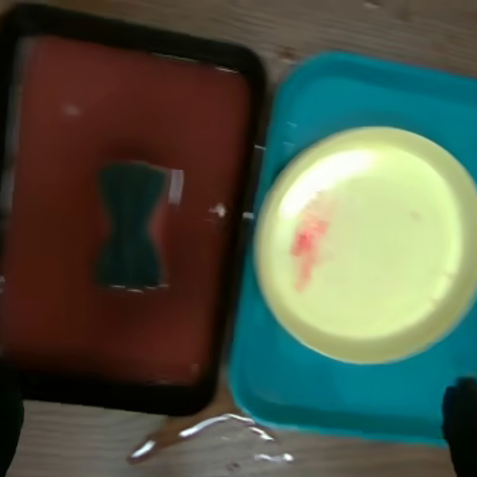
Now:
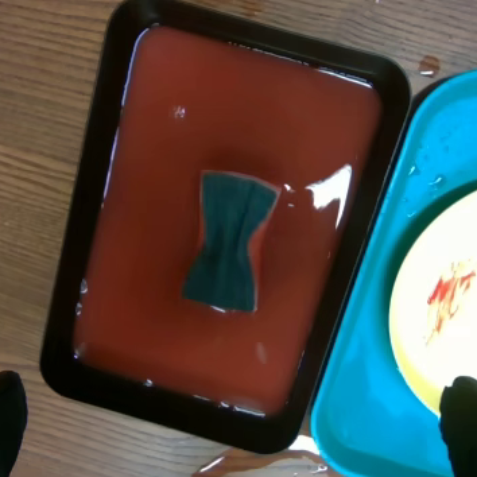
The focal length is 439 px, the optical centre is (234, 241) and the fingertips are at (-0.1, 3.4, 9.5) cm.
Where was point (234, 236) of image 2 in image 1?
[134, 219]
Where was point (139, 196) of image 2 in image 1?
[40, 193]
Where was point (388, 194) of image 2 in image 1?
[264, 167]
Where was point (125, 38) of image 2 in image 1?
[10, 47]
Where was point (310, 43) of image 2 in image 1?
[179, 41]
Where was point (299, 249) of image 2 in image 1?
[195, 224]
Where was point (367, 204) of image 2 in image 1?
[246, 177]
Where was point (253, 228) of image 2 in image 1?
[150, 209]
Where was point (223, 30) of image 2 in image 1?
[100, 35]
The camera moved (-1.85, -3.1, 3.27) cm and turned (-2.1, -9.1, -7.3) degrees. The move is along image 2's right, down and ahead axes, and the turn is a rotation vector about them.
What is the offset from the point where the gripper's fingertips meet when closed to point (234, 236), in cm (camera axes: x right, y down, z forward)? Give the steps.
Match in image 1: (134, 219)
Lens distortion: small
Without the rotation = (134, 219) rotated by (2.1, 9.1, 7.3) degrees = (210, 196)
Parallax in y = 196 - 236 = -40 px
Pixels from centre = 196 - 241 = -45 px
Depth = (focal length * move down - pixels from centre * move ahead) / parallax = (439 * (-3.1) - (-45) * 3.27) / (-40) = (-1360.9 - (-147.15)) / (-40) = -1213.75 / (-40) = 30.3 cm
Right of the camera = (x - centre x) * depth / focal length = (234 - 234) * 30.3 / 439 = 0.0 cm
Down from the camera = (y - centre y) * depth / focal length = (236 - 241) * 30.3 / 439 = -0.3 cm
From the fingertips = (right, down, depth) - fingertips = (0.0, -0.3, 30.3) - (-0.1, 3.4, 9.5) = (0.1, -3.7, 20.8) cm
Is that point where the fingertips would close? no
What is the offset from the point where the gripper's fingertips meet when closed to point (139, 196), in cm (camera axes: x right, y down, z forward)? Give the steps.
Match in image 1: (40, 193)
Lens distortion: small
Without the rotation = (40, 193) rotated by (2.1, 9.1, 7.3) degrees = (126, 161)
Parallax in y = 161 - 196 = -35 px
Pixels from centre = 161 - 241 = -80 px
Depth = (focal length * move down - pixels from centre * move ahead) / parallax = (439 * (-3.1) - (-80) * 3.27) / (-35) = (-1360.9 - (-261.6)) / (-35) = -1099.3 / (-35) = 31.4 cm
Right of the camera = (x - centre x) * depth / focal length = (139 - 234) * 31.4 / 439 = -6.8 cm
Down from the camera = (y - centre y) * depth / focal length = (196 - 241) * 31.4 / 439 = -3.2 cm
From the fingertips = (right, down, depth) - fingertips = (-6.8, -3.2, 31.4) - (-0.1, 3.4, 9.5) = (-6.7, -6.6, 21.9) cm
Is that point where the fingertips would close? no
